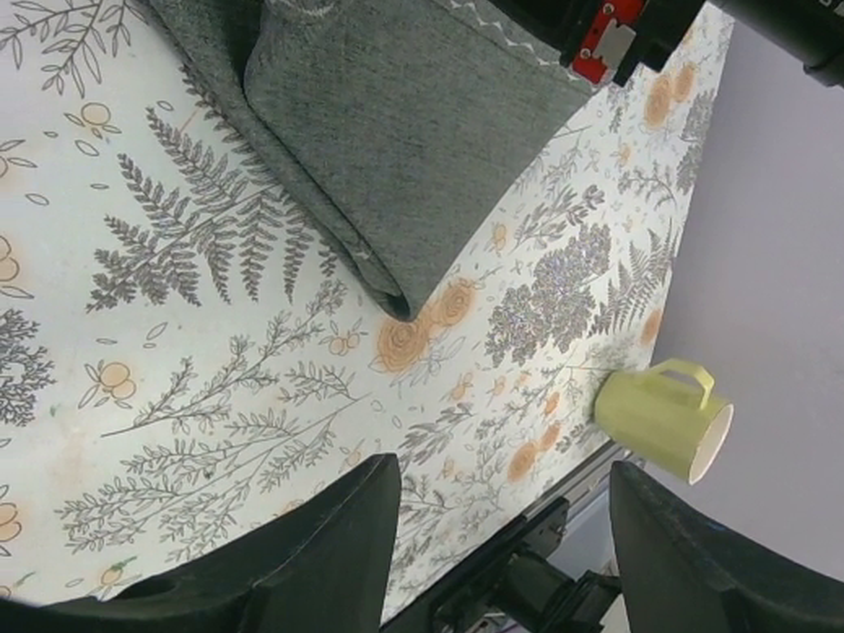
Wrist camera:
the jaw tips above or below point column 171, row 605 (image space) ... above
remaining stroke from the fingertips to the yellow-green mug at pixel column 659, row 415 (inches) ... 10
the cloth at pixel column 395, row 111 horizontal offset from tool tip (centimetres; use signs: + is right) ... -5
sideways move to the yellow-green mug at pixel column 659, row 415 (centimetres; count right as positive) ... 13
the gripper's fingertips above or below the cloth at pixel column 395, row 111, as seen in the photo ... below
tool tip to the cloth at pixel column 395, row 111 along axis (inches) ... 7
